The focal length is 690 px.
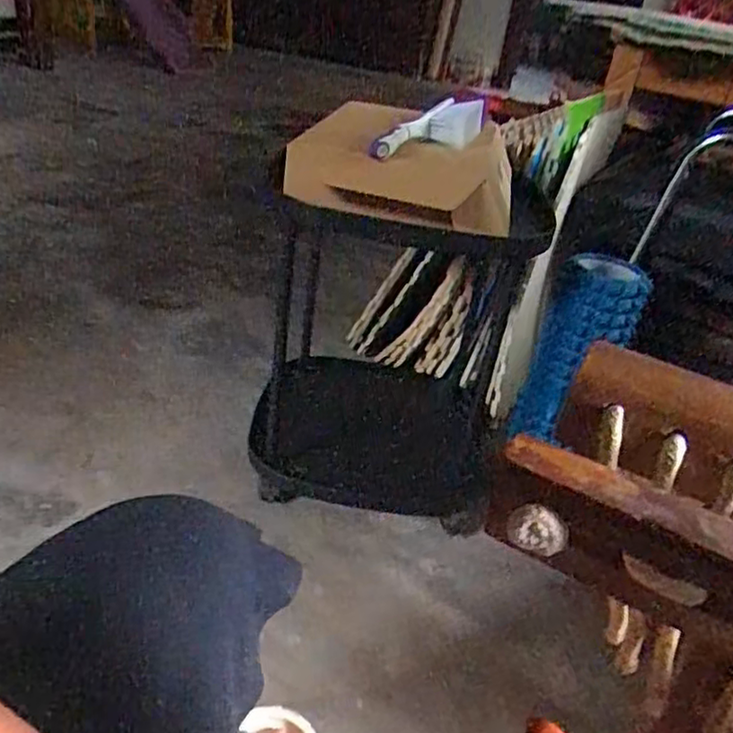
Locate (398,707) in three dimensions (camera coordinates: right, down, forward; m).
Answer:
(0.040, 0.433, 0.879)

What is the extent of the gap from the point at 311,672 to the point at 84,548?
559mm

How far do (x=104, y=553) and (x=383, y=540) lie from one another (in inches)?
28.42

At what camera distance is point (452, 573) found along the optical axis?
1060 mm

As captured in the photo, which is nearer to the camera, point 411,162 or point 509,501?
point 411,162

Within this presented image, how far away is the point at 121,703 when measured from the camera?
43.3 centimetres

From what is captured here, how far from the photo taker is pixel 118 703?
0.433 m

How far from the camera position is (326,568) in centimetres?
104.5

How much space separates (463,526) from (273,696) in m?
0.416

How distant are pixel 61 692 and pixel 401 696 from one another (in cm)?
56.9

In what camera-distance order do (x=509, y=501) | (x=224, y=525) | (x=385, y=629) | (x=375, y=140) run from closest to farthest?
(x=224, y=525) < (x=375, y=140) < (x=385, y=629) < (x=509, y=501)

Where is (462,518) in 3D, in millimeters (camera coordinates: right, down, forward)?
(157, 251, 1141)

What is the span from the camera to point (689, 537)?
16.9 cm

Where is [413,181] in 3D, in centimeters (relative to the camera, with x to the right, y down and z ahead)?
(6.2, -24.5, 91.4)

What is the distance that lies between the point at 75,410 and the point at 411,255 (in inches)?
27.90

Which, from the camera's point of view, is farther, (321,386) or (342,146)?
(321,386)

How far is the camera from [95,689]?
43.0 centimetres

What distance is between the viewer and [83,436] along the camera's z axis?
133.4 centimetres

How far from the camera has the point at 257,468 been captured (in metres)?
1.185

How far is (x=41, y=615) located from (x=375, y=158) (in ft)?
1.977

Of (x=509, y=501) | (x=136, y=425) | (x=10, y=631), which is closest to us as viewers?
(x=10, y=631)

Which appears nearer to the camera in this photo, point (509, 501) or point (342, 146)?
point (342, 146)

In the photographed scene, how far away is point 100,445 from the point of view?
1.317 m
